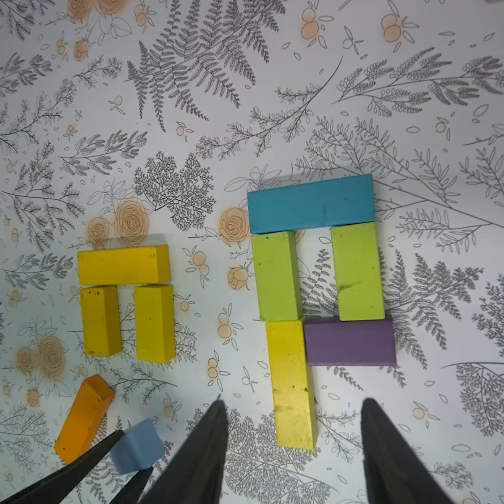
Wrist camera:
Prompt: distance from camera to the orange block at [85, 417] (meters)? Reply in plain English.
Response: Relative to the camera, the orange block at [85, 417] sits at a depth of 0.269 meters.

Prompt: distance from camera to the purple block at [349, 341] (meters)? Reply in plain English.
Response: Relative to the camera, the purple block at [349, 341] sits at a depth of 0.191 meters.

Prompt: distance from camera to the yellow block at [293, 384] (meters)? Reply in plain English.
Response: Relative to the camera, the yellow block at [293, 384] sits at a depth of 0.205 meters.

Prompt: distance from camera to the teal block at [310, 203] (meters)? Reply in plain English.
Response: Relative to the camera, the teal block at [310, 203] sits at a depth of 0.194 meters.

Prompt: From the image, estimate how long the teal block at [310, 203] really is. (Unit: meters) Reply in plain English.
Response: The maximum extent of the teal block at [310, 203] is roughly 0.089 meters.

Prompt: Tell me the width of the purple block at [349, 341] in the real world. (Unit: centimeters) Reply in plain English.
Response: From the image, the width of the purple block at [349, 341] is estimated at 2.8 centimeters.

